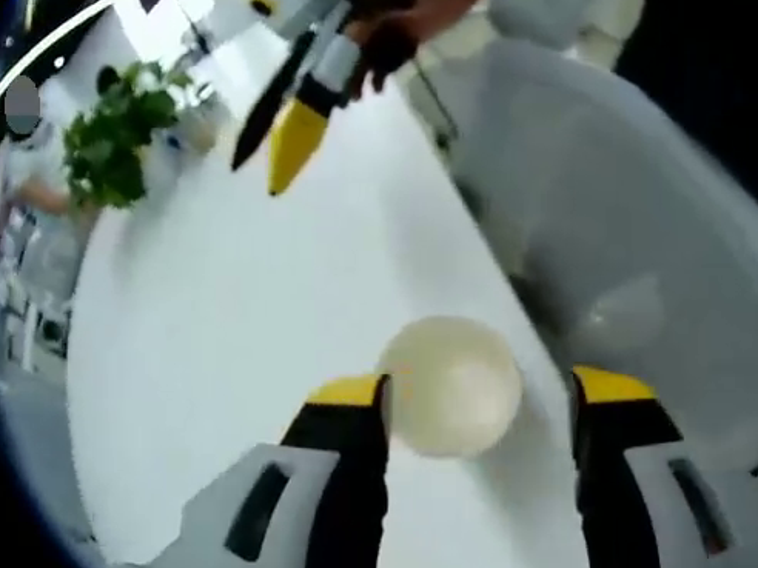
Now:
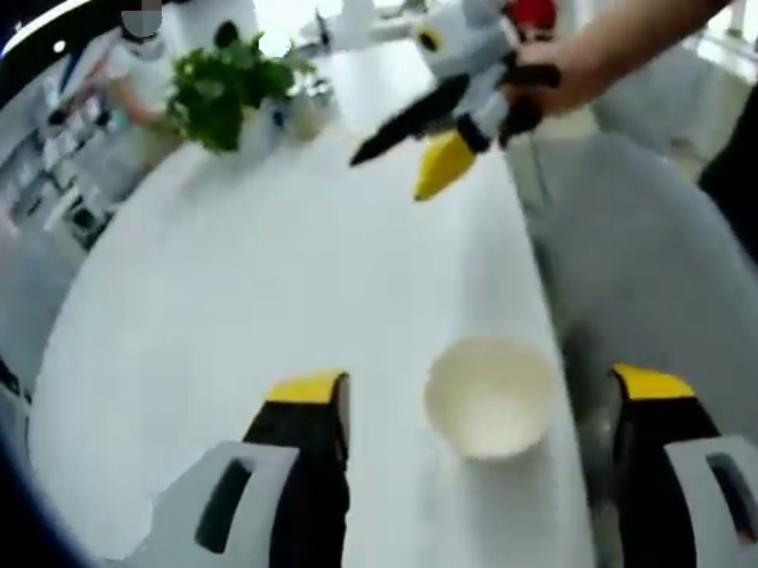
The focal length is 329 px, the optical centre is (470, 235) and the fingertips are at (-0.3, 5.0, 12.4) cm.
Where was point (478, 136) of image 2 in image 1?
[326, 92]
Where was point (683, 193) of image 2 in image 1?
[602, 87]
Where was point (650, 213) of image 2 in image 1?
[569, 118]
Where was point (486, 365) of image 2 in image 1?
[434, 351]
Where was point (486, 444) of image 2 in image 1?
[452, 437]
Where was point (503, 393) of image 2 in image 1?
[459, 377]
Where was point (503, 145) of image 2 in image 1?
[378, 88]
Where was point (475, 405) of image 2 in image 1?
[433, 397]
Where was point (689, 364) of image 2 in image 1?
[658, 275]
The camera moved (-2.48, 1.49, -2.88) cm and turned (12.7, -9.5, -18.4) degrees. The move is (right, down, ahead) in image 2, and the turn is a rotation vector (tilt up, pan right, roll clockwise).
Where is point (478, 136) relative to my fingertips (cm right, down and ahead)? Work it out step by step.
Match in image 1: (326, 92)
Lens distortion: too large to triangulate
Depth ≈ 21.7 cm
Right of the camera ≈ 0.5 cm
Down from the camera ≈ -6.8 cm
From the fingertips = (right, down, depth) − fingertips = (0.5, -6.8, 21.7) − (-0.3, 5.0, 12.4) = (0.8, -11.8, 9.3) cm
Would the fingertips close on that exact spot? no
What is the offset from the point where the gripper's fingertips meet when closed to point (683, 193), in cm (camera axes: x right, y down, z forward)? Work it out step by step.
Match in image 1: (602, 87)
Lens distortion: too large to triangulate
Depth ≈ 22.6 cm
Right of the camera ≈ 17.3 cm
Down from the camera ≈ -3.4 cm
From the fingertips = (right, down, depth) − fingertips = (17.3, -3.4, 22.6) − (-0.3, 5.0, 12.4) = (17.6, -8.4, 10.2) cm
Would the fingertips close on that exact spot? no
